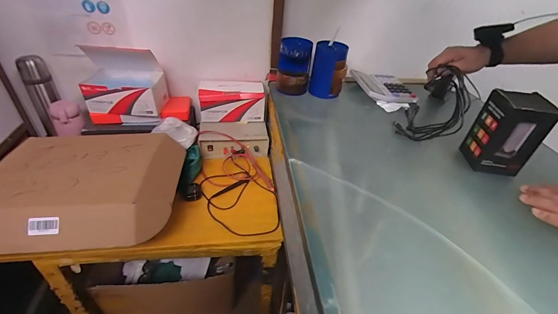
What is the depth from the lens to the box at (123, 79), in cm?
77.6
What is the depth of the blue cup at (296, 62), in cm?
78.0
